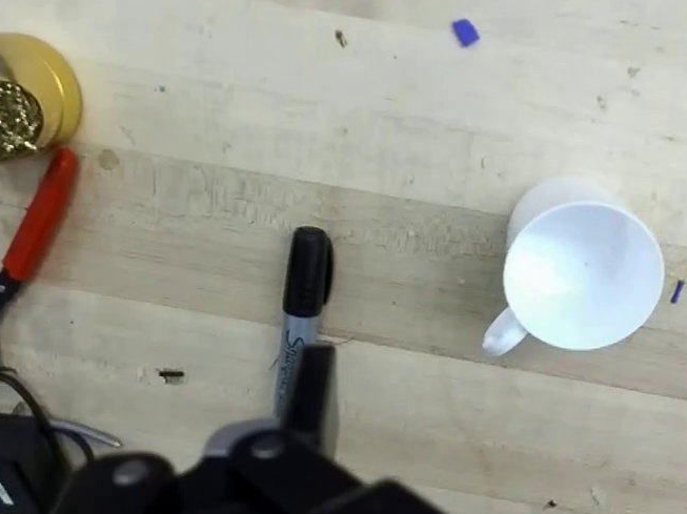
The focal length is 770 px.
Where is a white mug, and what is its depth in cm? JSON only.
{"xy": [582, 280], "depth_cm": 36.0}
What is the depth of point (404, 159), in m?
0.43
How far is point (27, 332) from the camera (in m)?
0.49
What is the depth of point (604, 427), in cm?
47.3
